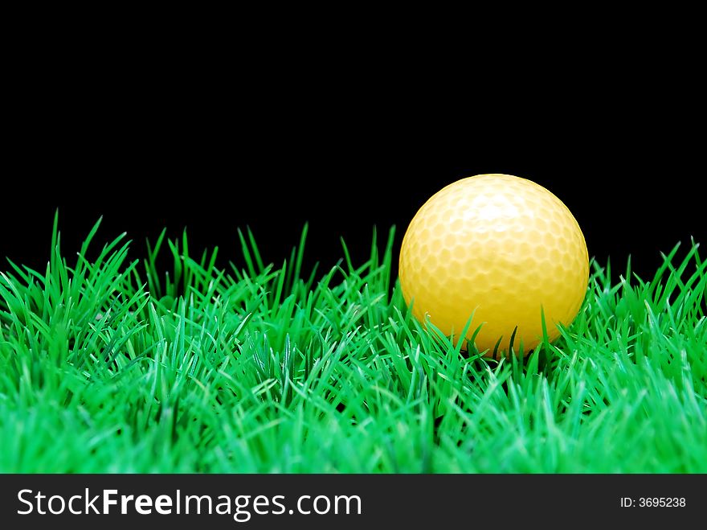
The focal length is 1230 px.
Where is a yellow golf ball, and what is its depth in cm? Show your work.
Position in the image: (494, 261)
Opposite edges: (402, 245), (587, 279)
Span in the image = sqrt((587 - 402)^2 + (279 - 245)^2) = 188 px
Real span: about 4.3 cm
Depth = focal length * real span / span in the image = 1230 * 4.3 / 188 = 28.1 cm
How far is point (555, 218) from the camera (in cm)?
28.3
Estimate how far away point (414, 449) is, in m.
0.239
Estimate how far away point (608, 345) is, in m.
0.291
